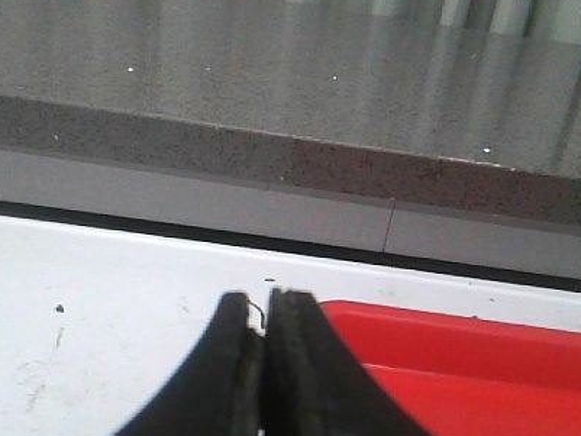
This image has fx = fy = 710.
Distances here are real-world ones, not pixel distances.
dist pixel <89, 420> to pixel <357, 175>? about 26.2 centimeters
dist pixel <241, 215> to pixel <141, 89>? about 13.1 centimeters
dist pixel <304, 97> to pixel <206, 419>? about 55.4 centimeters
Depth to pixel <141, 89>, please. about 56.4 centimeters
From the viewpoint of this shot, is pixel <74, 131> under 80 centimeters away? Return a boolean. true
